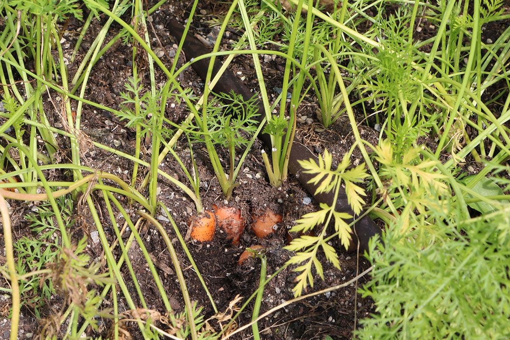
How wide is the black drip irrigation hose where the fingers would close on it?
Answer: 3.0 cm
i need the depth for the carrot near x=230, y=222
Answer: 66.2 cm
